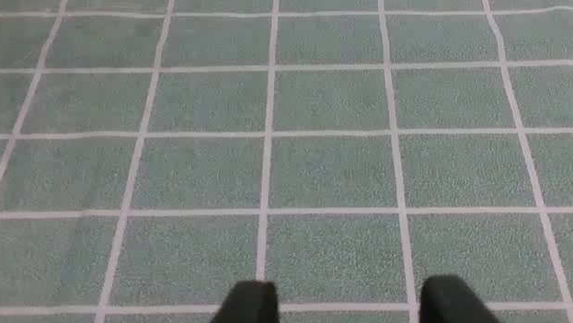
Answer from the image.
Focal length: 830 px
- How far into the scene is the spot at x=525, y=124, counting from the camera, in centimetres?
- Relative to the camera, the spot at x=525, y=124 sits at a depth of 32.5 centimetres.
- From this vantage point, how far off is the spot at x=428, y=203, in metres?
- In camera coordinates, the spot at x=428, y=203 has a depth of 0.296 metres.
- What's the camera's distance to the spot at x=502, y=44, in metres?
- Seen from the camera, the spot at x=502, y=44 lies at a depth of 0.362 metres.
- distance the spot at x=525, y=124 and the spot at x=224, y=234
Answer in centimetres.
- The distance of the spot at x=525, y=124 from the spot at x=224, y=234 is about 12.7 centimetres.
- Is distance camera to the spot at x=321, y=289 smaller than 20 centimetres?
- No.
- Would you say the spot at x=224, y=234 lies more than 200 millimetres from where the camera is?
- Yes.
